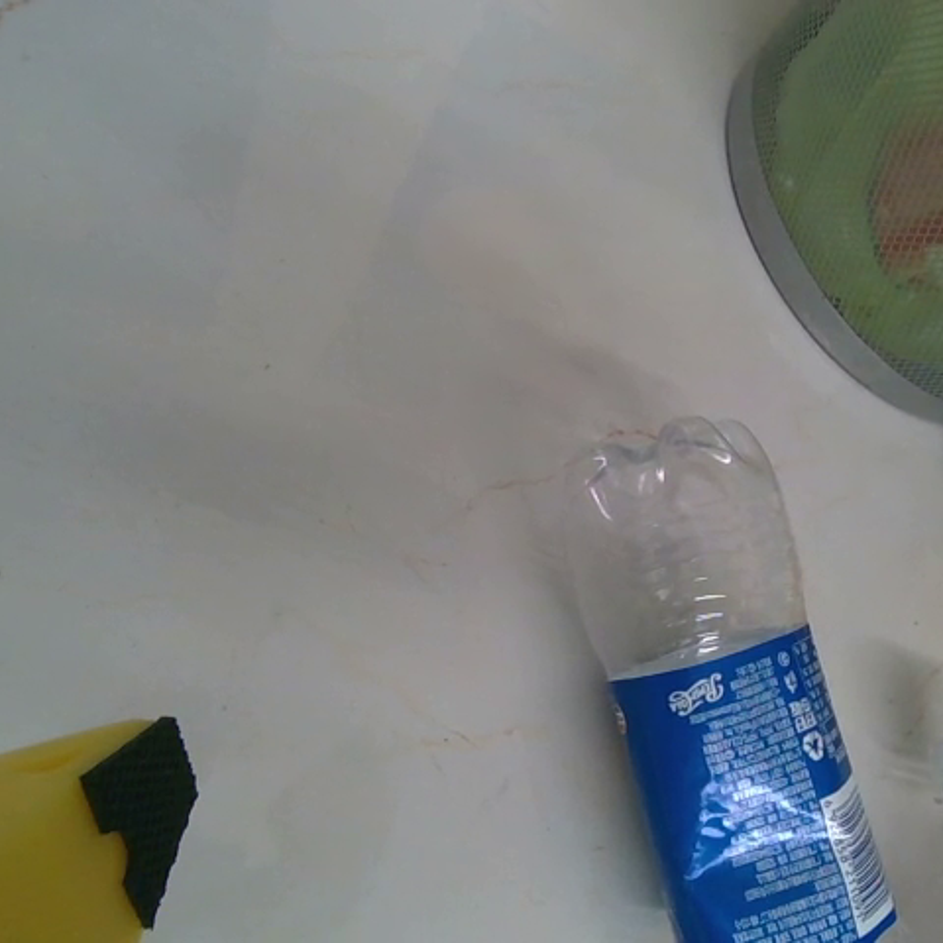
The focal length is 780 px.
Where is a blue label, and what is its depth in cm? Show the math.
Pixel: (767, 845)
Endpoints: (655, 837), (851, 780)
Span in pixels = sqrt((851 - 655)^2 + (837 - 780)^2) = 204 px
Physical span ≈ 5.2 cm
Distance = focal length * physical span / span in pixels = 780 * 5.2 / 204 = 19.9 cm
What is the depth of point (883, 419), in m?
0.33
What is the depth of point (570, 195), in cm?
28.6
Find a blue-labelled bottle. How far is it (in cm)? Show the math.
Pixel: (678, 535)
Endpoints: (621, 725), (820, 670)
Span in pixels = sqrt((820 - 621)^2 + (725 - 670)^2) = 206 px
Physical span ≈ 5.5 cm
Distance = focal length * physical span / span in pixels = 780 * 5.5 / 206 = 20.8 cm
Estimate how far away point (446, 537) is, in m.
0.22
